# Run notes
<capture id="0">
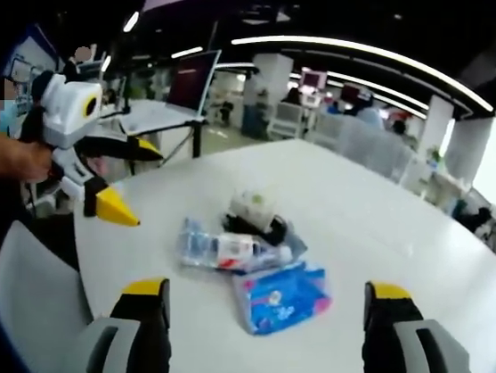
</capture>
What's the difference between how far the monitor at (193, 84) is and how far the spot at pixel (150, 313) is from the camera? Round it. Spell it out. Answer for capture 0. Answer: fifty-two centimetres
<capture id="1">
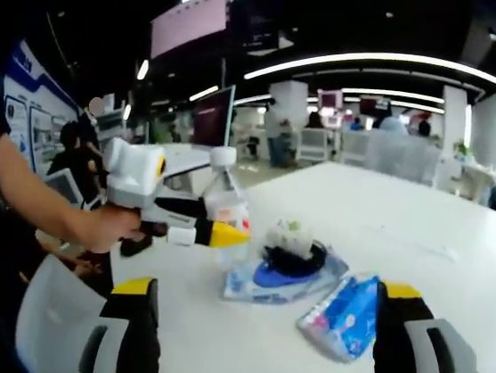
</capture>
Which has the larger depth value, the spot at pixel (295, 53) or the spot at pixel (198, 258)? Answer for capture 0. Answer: the spot at pixel (295, 53)
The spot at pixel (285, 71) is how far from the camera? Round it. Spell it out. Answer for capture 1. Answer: four hundred ninety-six centimetres
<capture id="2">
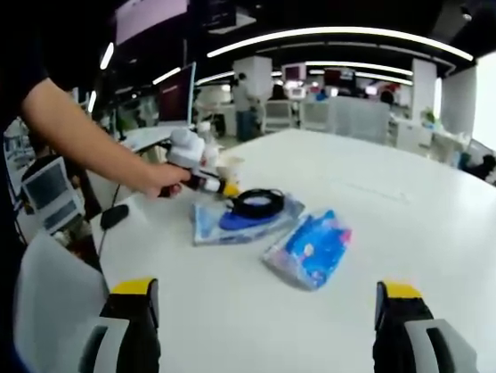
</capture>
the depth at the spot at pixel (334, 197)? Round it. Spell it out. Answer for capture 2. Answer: forty-two centimetres
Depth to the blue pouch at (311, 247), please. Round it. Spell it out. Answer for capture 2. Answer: twenty-six centimetres
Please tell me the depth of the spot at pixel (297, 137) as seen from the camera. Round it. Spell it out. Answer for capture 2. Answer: ninety-four centimetres
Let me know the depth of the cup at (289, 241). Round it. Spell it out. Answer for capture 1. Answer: thirty-two centimetres
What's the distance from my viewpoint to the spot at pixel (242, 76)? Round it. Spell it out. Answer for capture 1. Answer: four hundred ninety-six centimetres
